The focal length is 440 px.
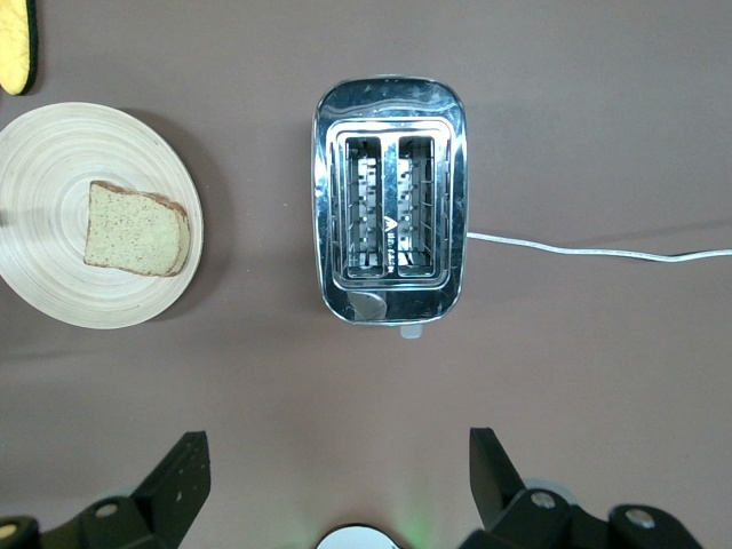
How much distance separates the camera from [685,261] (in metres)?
0.636

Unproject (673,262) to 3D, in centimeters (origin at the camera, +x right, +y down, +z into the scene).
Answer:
(44.2, -2.0, 63.6)

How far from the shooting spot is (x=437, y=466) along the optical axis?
705 mm

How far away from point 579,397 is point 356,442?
353 millimetres

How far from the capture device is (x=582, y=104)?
59.4cm

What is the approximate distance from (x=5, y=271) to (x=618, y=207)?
865 mm

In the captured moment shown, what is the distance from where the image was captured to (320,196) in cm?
44.2

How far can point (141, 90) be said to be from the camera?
0.596 m

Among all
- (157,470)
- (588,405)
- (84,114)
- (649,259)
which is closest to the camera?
(157,470)

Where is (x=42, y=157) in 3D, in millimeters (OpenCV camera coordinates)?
(-438, -160, 589)

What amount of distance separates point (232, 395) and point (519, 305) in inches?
17.94

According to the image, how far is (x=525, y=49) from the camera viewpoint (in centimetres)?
58.0

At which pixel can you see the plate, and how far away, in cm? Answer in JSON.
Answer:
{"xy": [56, 276], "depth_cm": 62.8}

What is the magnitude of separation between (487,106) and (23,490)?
933 mm

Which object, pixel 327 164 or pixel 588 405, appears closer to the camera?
pixel 327 164

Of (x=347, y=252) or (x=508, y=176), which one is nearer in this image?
(x=347, y=252)

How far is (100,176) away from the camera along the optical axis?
1.984 feet

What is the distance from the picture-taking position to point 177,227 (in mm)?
584
